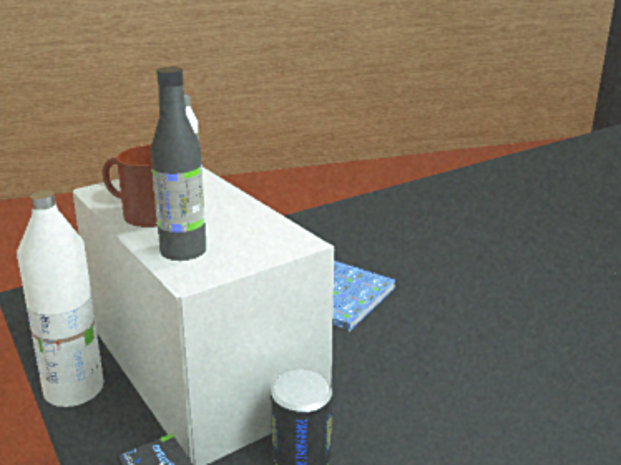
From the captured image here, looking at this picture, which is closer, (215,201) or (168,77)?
(168,77)

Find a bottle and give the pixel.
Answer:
(176, 173)

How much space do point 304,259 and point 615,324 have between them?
24.15 inches

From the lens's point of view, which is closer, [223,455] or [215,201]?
[223,455]

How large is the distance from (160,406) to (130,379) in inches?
4.69

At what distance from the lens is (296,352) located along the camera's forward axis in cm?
86.5

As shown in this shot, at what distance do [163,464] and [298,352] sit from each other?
21.5cm

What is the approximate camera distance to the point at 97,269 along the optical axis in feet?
3.225

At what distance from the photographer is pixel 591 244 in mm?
1397

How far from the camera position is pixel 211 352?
77.7cm

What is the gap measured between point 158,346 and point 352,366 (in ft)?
1.088

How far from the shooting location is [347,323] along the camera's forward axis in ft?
3.622

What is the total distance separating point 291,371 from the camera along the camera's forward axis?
836 mm

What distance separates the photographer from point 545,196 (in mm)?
1618

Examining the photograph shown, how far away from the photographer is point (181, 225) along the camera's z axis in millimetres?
775

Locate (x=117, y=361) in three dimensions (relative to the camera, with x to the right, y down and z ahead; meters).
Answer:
(-0.304, 0.202, 1.018)

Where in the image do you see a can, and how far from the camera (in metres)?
[301,422], 0.786 metres

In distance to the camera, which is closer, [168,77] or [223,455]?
[168,77]

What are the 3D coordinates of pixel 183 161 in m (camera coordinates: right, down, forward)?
(-0.147, -0.081, 0.742)
